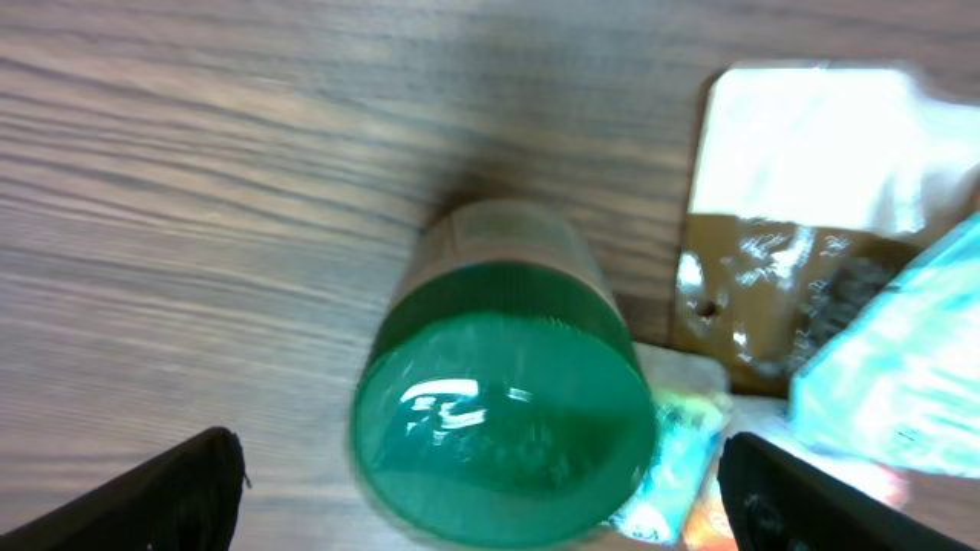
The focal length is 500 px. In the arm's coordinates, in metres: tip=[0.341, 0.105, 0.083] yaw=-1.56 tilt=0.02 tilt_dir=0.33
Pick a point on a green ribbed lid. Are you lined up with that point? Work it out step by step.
Green ribbed lid: pixel (506, 427)
Going straight down, the gripper lands at: (485, 426)
Offset right in the picture ≈ 0.005 m
Offset up in the picture ≈ -0.001 m
Picture right, in the arm's axes = (cos(yaw), sin(yaw)) = (cos(-1.56), sin(-1.56)) = (0.011, -1.000)
Picture up, in the arm's axes = (-sin(yaw), cos(yaw)) = (1.000, 0.011)
Move = offset right × picture right + offset up × picture up = 0.005 × (0.011, -1.000) + (-0.001) × (1.000, 0.011) = (-0.001, -0.005) m
Target = tip + move = (0.341, 0.105) + (-0.001, -0.005) = (0.340, 0.100) m
Distance to move = √((-0.001)² + (-0.005)²) = 0.005 m
Lined up (within 0.02 m)? 0.005 < 0.02, so yes
